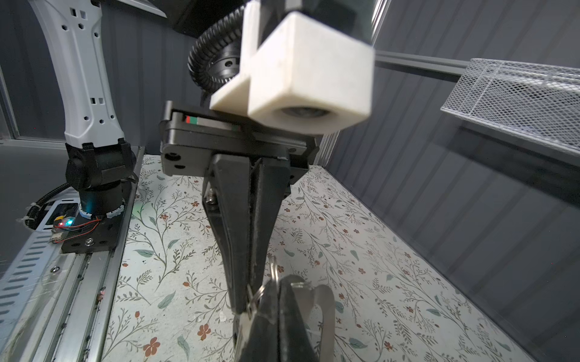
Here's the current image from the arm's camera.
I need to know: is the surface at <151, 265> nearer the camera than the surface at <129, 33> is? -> yes
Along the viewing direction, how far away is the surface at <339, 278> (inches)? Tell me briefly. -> Close to 17.2 inches.
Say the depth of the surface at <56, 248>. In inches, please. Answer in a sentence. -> The depth is 12.9 inches.
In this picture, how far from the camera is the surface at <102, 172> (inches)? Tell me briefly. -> 13.5 inches from the camera.
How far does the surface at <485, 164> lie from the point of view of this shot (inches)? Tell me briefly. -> Depth: 19.6 inches.
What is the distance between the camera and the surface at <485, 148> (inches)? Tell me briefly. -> Roughly 19.7 inches.
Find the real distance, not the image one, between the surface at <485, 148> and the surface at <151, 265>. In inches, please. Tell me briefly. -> About 30.3 inches.
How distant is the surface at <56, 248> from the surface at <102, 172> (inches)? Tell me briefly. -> ~5.2 inches
